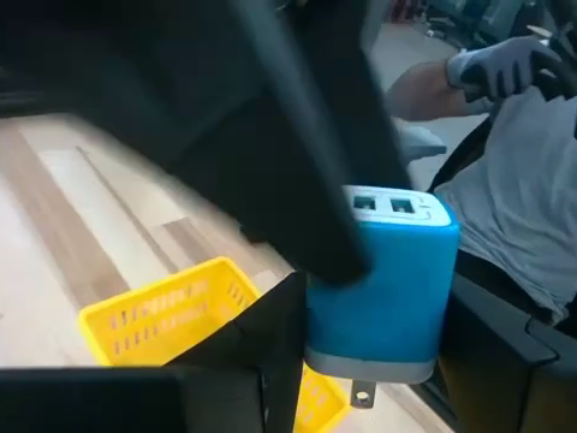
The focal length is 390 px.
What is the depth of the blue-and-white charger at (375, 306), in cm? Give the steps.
Physical size ≈ 4.4 cm
Endpoints: (362, 380), (396, 189)
Size in the image = √((396 − 362)² + (380 − 189)²) = 194 px
Distance from the camera = focal length × physical size / size in the image = 390 × 4.4 / 194 = 8.8 cm
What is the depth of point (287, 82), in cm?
6.2
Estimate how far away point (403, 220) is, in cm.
8.1
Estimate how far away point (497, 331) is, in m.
0.069
